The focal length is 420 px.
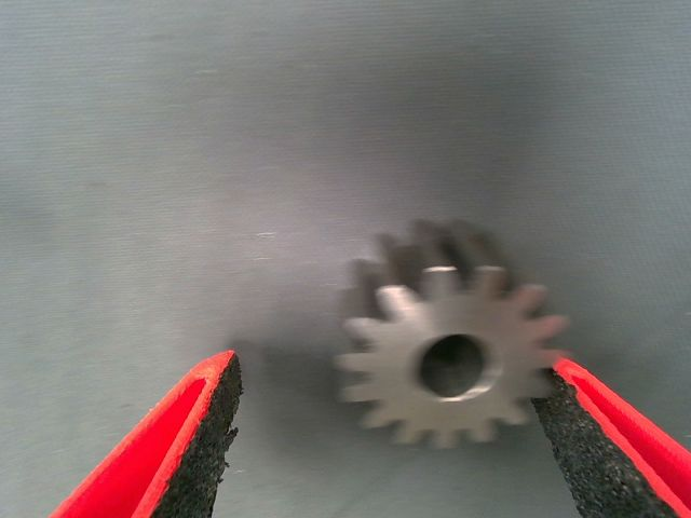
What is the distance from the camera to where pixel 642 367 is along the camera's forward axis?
0.363ft

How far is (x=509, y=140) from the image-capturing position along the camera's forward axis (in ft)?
0.28

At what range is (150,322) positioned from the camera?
100 mm

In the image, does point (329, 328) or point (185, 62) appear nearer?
point (185, 62)

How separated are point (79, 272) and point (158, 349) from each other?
25 mm

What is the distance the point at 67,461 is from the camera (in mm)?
118

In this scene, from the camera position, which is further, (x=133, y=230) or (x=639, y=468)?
(x=133, y=230)

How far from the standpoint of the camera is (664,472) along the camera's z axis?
0.06m

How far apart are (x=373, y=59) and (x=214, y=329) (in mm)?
70

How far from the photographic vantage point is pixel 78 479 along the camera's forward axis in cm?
12.1

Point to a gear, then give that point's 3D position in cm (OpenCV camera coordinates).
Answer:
(448, 350), at (2.0, 1.6, 8.2)

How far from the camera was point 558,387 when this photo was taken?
0.08 meters

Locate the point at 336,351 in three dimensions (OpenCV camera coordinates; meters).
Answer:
(-0.003, 0.021, 0.105)

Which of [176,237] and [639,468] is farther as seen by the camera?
[176,237]

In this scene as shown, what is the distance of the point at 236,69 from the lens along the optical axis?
0.256ft

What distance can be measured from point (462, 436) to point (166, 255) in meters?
0.09

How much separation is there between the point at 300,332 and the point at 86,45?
0.07m

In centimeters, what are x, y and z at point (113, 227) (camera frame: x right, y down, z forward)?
(-5.1, -0.9, 9.0)
